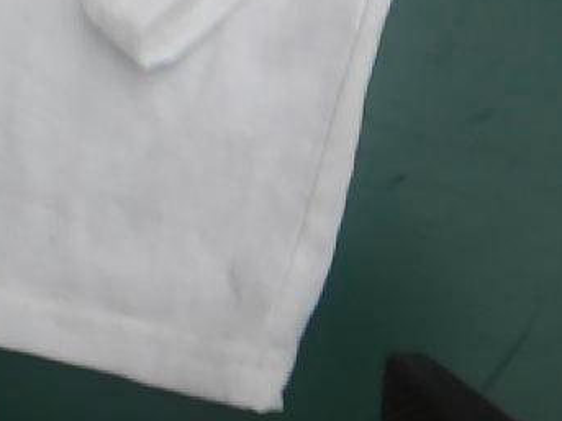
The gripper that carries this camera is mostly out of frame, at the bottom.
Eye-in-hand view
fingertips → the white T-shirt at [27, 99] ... 183 mm.
